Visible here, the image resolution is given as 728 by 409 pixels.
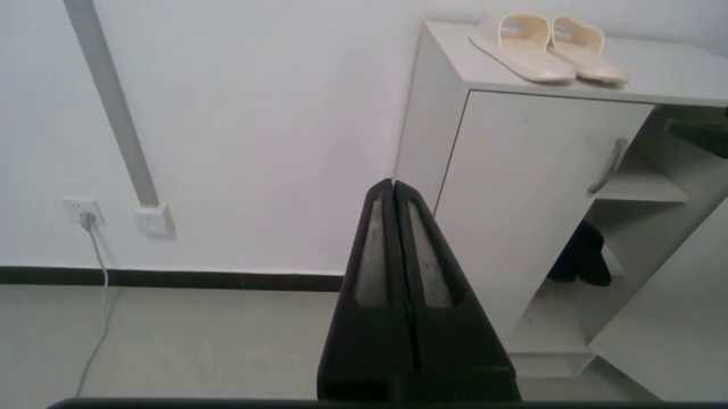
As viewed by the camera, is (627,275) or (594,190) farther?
(627,275)

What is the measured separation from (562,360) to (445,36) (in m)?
1.001

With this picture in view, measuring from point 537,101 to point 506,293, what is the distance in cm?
43.5

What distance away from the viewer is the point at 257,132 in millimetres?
815

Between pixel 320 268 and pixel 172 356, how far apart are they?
0.452 meters

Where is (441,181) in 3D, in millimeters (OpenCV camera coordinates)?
(123, -42, 562)

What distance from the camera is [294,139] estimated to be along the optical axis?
2.727 feet

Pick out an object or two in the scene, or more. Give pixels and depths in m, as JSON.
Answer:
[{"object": "higher shelf", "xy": [643, 191], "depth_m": 0.746}]

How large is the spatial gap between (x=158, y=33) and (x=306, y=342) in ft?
2.687

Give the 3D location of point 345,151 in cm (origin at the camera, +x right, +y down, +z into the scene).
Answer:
(-3.8, -13.3, 85.9)

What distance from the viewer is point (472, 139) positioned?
51.6 cm

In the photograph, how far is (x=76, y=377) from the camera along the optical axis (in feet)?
2.953

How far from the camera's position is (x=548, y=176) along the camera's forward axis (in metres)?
0.576

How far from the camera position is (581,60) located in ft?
1.684

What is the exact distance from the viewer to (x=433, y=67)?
599 mm

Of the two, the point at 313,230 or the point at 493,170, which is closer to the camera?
the point at 493,170

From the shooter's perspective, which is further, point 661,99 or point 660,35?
point 660,35

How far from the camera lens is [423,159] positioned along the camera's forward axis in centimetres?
66.1
